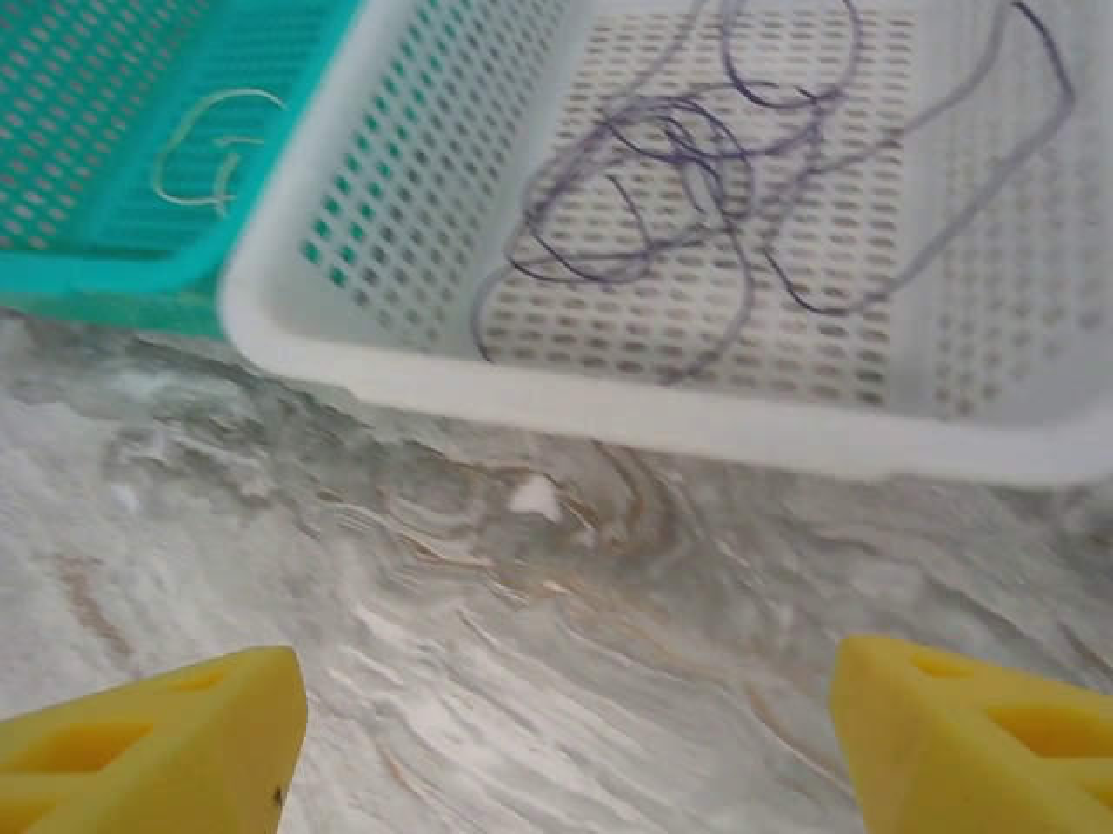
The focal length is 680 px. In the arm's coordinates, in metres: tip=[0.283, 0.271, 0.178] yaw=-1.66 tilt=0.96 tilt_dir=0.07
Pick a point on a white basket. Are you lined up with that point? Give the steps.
White basket: pixel (976, 377)
Spot straight below the gripper: (672, 741)
Gap right in the image: about 0.112 m
Gap up in the image: about 0.100 m
Image right, in the arm's axes = (cos(yaw), sin(yaw)) = (cos(-1.66), sin(-1.66)) = (-0.089, -0.996)
Image up, in the arm's axes = (-sin(yaw), cos(yaw)) = (0.996, -0.089)
Move = gap right * image right + gap up * image up = 0.112 * (-0.089, -0.996) + 0.100 * (0.996, -0.089) = (0.090, -0.120) m
New position = tip + move = (0.283, 0.271) + (0.090, -0.120) = (0.373, 0.151) m
Distance to move = sqrt(0.090^2 + (-0.120)^2) = 0.150 m
Lined up (within 0.02 m)? 0.150 >= 0.02, so no
